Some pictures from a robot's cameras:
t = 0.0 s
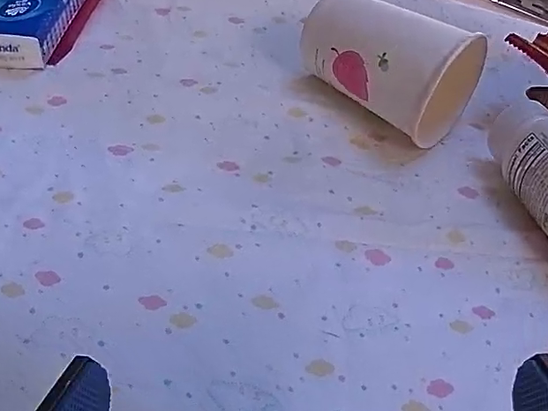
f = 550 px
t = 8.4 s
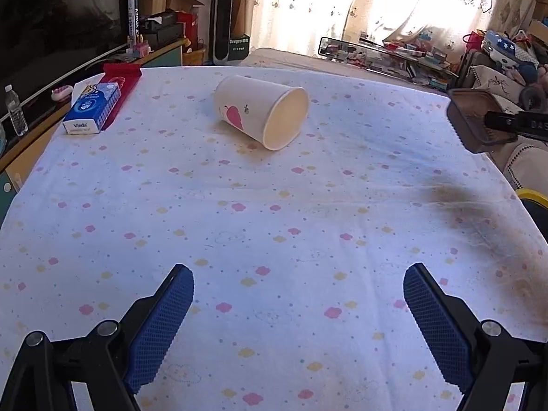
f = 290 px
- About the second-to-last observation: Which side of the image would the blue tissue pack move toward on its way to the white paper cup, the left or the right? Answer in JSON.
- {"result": "right"}
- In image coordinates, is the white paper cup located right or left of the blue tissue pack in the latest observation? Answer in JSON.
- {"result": "right"}
